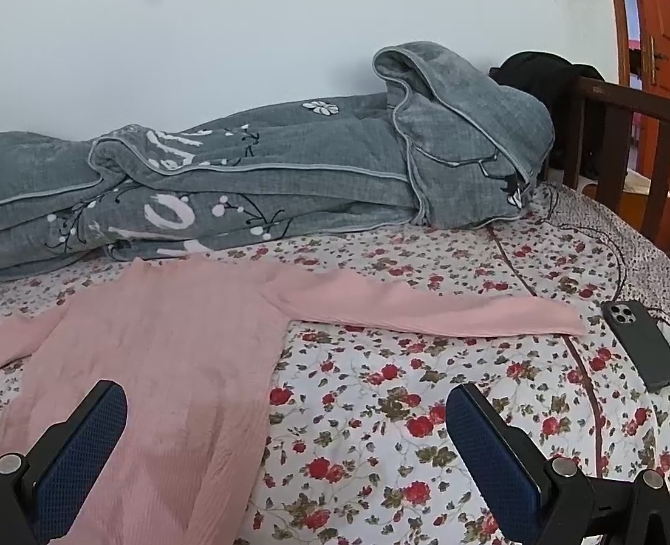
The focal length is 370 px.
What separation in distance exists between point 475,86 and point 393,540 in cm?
71.4

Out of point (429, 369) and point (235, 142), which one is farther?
point (235, 142)

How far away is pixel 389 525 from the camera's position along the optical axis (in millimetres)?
244

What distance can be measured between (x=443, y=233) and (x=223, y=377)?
47.4 cm

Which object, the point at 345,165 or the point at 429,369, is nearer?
the point at 429,369

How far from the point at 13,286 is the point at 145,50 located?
2.204ft

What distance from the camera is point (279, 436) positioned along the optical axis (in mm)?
305

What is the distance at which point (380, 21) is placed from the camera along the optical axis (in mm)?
824

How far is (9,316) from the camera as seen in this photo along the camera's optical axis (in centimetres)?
48.2

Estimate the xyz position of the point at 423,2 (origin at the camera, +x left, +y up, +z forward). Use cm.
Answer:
(-26.7, 73.0, 80.7)

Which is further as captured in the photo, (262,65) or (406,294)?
(262,65)

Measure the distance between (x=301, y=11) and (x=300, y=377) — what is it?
87.8 centimetres

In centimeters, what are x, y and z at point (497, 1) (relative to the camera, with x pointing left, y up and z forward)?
(-51.4, 79.0, 81.6)

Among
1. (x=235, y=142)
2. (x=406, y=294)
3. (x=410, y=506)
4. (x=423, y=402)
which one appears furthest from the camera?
(x=235, y=142)

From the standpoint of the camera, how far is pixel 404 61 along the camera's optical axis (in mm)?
665

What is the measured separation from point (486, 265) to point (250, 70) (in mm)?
727

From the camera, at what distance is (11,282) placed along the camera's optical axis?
0.597 meters

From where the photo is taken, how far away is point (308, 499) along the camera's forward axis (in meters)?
0.258

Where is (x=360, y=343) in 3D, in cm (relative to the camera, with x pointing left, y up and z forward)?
(-2.8, -7.6, 40.0)

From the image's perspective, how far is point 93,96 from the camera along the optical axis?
0.774 meters

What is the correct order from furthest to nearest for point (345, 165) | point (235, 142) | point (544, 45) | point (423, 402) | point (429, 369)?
point (544, 45) > point (235, 142) > point (345, 165) > point (429, 369) > point (423, 402)

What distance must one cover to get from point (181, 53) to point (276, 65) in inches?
9.84

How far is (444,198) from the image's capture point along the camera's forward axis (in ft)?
2.135
